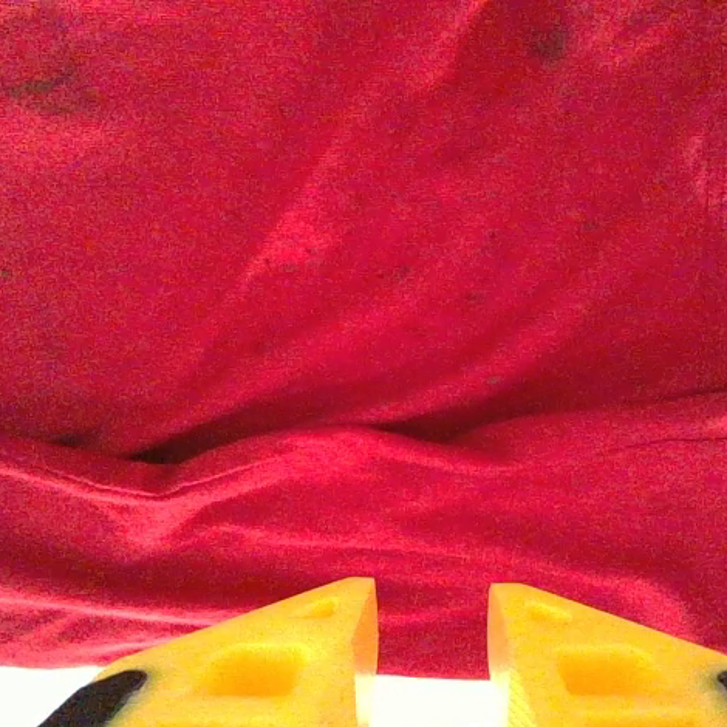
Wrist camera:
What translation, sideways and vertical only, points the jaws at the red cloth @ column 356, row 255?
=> left 2.3cm and up 3.0cm
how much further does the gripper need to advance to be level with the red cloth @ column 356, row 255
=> 10.2cm
